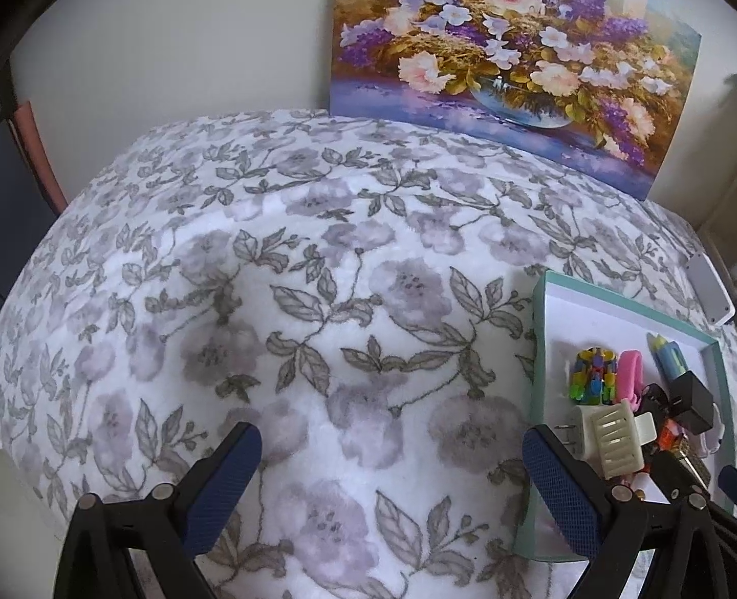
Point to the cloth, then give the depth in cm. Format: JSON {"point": [231, 279], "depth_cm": 27}
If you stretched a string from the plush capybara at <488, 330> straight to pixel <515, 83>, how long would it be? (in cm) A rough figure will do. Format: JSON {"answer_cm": null}
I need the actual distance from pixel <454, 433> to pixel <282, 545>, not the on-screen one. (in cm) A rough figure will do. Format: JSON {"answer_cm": 14}
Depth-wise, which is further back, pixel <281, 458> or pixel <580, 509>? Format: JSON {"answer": "pixel <281, 458>"}
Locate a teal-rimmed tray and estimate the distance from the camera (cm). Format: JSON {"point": [538, 330], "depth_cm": 22}
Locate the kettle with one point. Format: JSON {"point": null}
